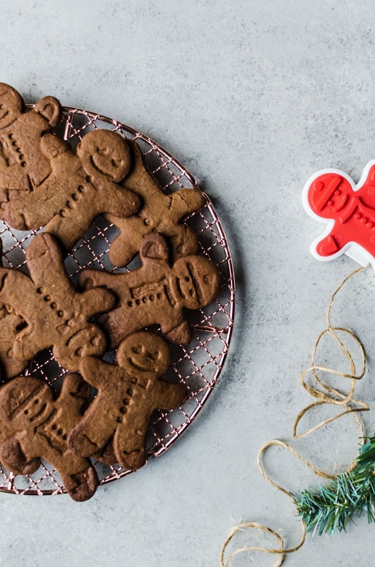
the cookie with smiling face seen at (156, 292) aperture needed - 6.8 centimetres
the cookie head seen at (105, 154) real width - 3.6 centimetres
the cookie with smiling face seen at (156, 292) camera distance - 52.1 centimetres
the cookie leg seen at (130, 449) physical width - 2.0 centimetres
